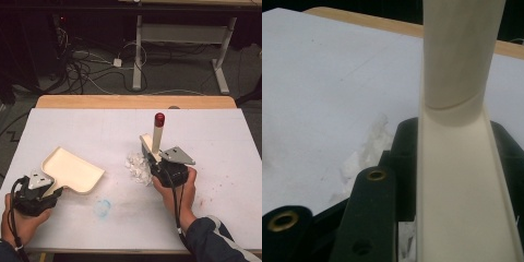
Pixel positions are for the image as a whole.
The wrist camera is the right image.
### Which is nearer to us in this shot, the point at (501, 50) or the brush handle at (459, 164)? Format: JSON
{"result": "brush handle at (459, 164)"}

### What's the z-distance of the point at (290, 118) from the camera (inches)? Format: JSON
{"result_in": 9.6}

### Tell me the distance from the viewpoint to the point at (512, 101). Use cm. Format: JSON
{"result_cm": 23.9}

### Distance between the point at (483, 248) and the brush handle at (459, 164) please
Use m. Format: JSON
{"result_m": 0.027}

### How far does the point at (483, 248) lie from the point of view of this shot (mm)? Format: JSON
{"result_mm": 58}

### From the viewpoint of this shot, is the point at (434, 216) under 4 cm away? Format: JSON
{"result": false}

